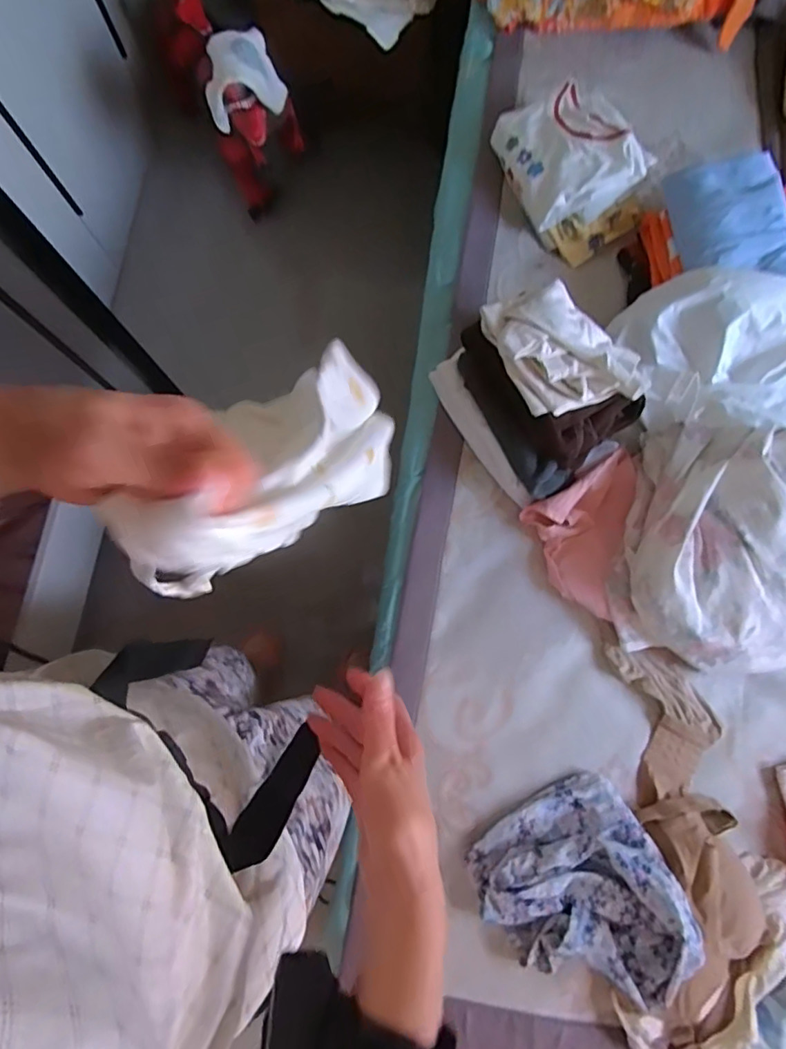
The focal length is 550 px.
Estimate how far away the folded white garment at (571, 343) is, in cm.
70.1
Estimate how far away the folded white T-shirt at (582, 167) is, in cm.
84.8
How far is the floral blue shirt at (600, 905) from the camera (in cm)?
65.9
